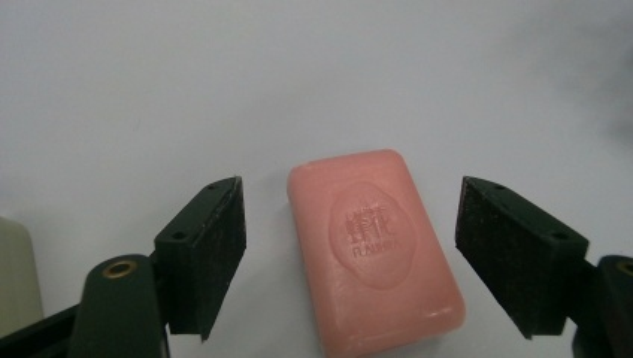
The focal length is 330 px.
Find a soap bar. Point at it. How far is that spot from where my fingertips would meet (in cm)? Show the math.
Where the fingertips would meet: pixel (344, 200), depth ≈ 11.4 cm
Soap bar: pixel (387, 302), depth ≈ 11.0 cm
Forward = object depth − fingertip depth = 11.0 − 11.4 = -0.4 cm
Right of the fingertips ≈ 1.5 cm
Down from the fingertips ≈ 3.5 cm
Straight-line distance = √(forward² + right² + down²) = √((-0.4)² + 1.5² + 3.5²) = 3.8 cm
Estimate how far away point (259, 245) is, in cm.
14.7
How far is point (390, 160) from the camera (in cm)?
13.9
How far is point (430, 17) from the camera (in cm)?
23.7
